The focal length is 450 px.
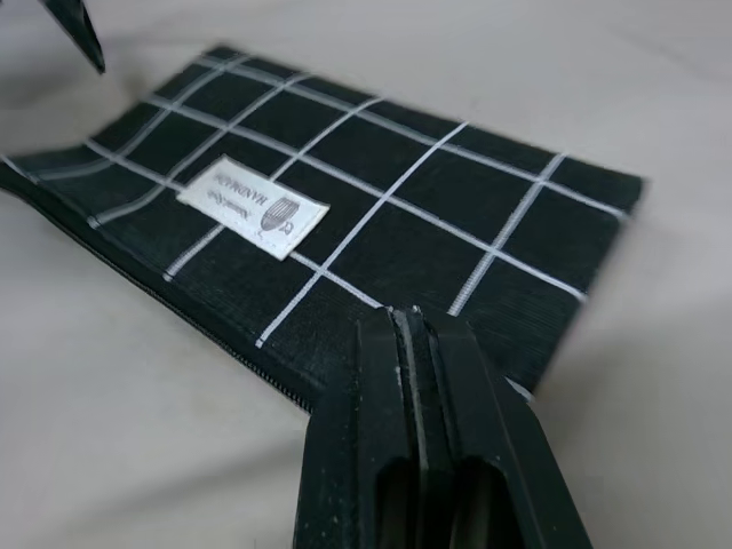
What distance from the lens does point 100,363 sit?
13.9cm

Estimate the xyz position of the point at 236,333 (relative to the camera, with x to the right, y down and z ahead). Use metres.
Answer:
(-0.035, 0.017, 0.129)

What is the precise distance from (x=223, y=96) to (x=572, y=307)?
0.16 metres

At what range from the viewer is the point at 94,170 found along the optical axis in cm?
17.4

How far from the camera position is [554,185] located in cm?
15.0

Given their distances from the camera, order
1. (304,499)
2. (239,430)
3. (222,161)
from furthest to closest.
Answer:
(222,161)
(239,430)
(304,499)

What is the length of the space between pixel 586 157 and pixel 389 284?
0.308ft

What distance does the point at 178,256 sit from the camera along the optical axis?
14.5cm

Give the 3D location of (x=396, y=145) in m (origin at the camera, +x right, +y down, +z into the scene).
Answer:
(0.013, -0.048, 0.168)

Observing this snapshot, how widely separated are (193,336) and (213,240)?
3.2cm

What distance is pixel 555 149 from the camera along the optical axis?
168mm

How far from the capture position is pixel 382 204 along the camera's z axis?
0.15 m

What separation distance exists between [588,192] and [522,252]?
3.6 cm

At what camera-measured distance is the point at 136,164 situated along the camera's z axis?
175mm

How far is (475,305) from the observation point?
125mm

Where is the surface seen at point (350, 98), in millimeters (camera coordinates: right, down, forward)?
(-4, -74, 189)

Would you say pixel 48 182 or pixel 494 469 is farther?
pixel 48 182

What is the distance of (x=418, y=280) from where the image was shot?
132 millimetres

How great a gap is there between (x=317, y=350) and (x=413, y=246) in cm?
4.4

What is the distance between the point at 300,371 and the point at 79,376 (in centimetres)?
7.3

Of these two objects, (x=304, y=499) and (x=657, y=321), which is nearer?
(x=304, y=499)

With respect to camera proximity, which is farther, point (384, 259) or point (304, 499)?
point (384, 259)

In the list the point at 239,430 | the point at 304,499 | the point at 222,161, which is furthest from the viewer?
the point at 222,161
